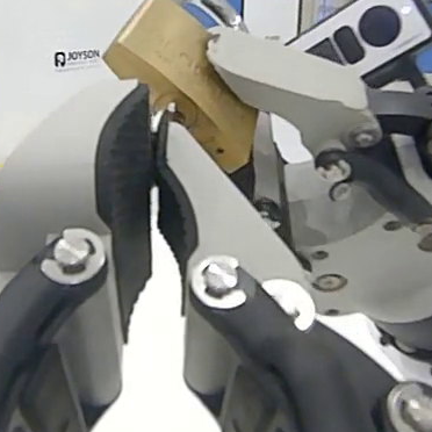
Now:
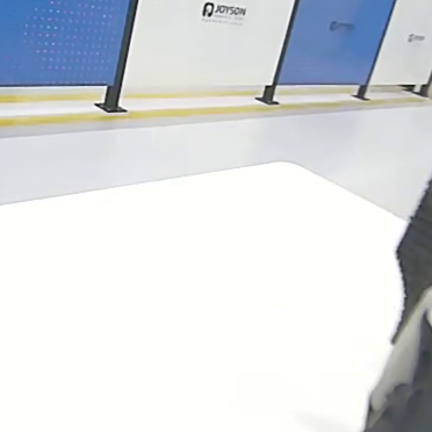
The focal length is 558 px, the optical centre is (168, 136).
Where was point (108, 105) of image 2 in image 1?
out of view
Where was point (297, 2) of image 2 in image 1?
hidden
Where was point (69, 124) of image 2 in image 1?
out of view
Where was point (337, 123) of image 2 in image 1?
hidden
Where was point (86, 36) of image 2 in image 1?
out of view
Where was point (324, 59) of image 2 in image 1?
hidden
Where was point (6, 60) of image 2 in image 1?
out of view
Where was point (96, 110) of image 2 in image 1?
out of view
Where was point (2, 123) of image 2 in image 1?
out of view
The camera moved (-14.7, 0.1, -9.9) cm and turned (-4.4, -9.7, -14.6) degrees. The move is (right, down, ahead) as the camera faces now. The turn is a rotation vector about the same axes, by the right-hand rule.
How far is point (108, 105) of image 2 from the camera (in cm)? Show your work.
In image 1: out of view, so can't triangulate
Depth ~ 302.6 cm
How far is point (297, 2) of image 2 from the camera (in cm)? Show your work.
In image 1: hidden, so can't triangulate
Depth ~ 380.1 cm
